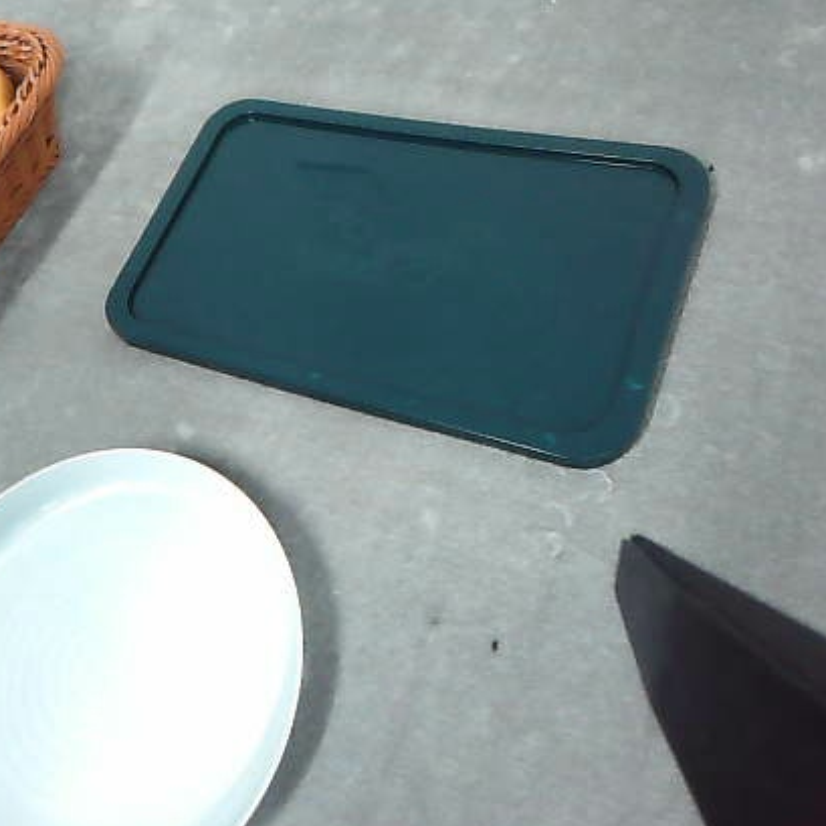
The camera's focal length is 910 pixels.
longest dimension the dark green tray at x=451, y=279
about 0.266 meters
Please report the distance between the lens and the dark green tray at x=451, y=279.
about 0.425 meters
